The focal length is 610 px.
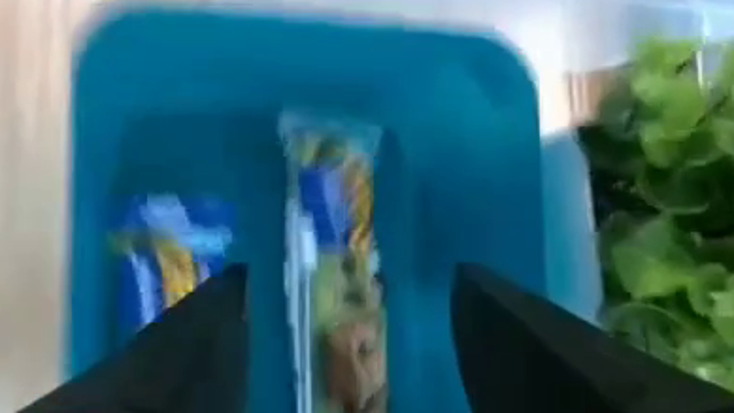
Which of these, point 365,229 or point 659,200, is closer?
point 659,200

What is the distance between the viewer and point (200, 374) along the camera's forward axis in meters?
0.07

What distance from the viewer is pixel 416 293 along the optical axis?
0.753 feet

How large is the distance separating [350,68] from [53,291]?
0.12m

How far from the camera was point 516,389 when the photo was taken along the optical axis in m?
0.08

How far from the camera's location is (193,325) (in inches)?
3.00

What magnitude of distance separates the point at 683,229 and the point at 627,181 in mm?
18

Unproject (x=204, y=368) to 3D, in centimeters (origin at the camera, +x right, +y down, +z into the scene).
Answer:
(-1.9, 1.9, 6.9)

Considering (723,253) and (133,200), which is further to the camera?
(133,200)

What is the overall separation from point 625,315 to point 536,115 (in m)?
0.06

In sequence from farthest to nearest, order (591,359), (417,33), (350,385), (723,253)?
1. (350,385)
2. (417,33)
3. (723,253)
4. (591,359)

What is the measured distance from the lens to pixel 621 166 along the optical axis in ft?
0.56

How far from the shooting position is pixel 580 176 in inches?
6.91

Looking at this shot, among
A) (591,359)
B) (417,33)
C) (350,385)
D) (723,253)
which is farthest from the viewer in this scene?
(350,385)

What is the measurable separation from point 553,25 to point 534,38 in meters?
0.01

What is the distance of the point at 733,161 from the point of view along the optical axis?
0.14 m

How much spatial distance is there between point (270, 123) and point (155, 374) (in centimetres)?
15.7

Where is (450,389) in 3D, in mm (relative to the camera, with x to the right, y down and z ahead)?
(29, 65, 226)

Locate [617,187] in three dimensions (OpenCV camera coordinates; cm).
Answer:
(6.6, -0.5, 17.1)

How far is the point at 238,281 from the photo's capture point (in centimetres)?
9.4

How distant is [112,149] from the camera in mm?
188

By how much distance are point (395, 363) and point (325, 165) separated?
0.257 ft

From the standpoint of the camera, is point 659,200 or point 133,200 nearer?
point 659,200
